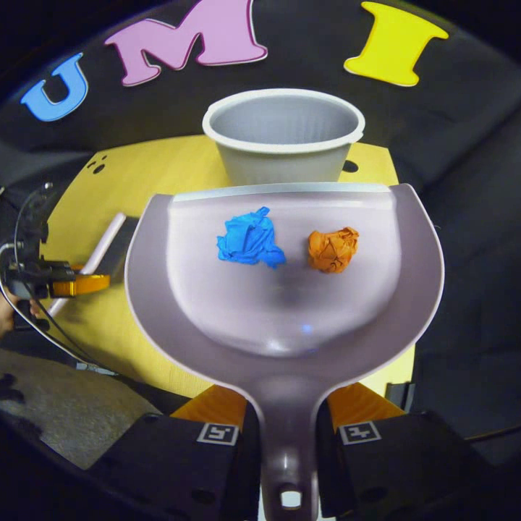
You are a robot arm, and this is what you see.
Q1. How wide is the orange scrap at x=333, y=247 from the gripper's point of view?
A1. Approximately 3.6 cm.

Q2. If I drew a straight line from the orange scrap at x=333, y=247 to the glossy mauve-grey dustpan at x=282, y=331, how long would it be?
A2. Approximately 7.7 cm.

Q3. The orange scrap at x=333, y=247 is how far from the camera?
A3. Approximately 16.3 cm.

